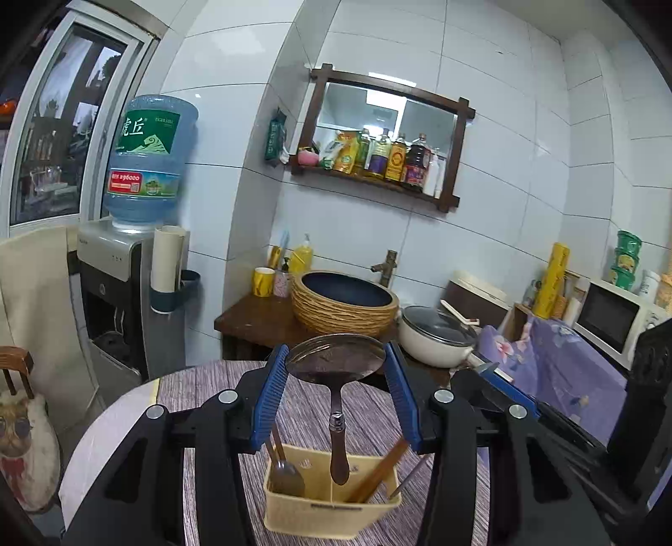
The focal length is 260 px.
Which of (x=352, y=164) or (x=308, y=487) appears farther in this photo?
(x=352, y=164)

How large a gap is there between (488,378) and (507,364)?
0.744m

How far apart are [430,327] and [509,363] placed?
1.054 feet

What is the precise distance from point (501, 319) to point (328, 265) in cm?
80.2

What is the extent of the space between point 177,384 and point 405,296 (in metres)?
0.991

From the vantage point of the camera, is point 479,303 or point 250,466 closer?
point 250,466

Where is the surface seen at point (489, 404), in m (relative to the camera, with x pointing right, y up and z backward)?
(0.077, -0.062, -0.102)

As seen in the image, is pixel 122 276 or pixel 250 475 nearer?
pixel 250 475

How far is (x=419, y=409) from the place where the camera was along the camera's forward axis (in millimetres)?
73

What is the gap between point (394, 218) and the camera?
3.561 feet

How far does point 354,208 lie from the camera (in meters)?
1.087

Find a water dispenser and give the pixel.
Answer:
[122, 294]

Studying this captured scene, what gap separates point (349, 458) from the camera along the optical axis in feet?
0.814

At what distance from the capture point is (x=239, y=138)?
0.669 metres

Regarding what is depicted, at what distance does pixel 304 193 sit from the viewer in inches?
42.84

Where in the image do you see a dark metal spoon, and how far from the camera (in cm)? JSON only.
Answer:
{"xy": [336, 361], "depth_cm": 11.1}

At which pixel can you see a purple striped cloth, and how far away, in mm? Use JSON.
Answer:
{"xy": [303, 403], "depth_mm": 511}

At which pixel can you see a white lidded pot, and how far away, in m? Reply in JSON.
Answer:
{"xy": [437, 336], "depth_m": 0.720}

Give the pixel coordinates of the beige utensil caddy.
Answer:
(328, 513)

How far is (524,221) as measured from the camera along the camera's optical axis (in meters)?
1.021

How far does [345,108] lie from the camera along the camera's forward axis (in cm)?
97.8

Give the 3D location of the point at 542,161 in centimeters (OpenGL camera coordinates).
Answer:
(108.1, 63.7, -92.0)

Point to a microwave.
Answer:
(618, 315)
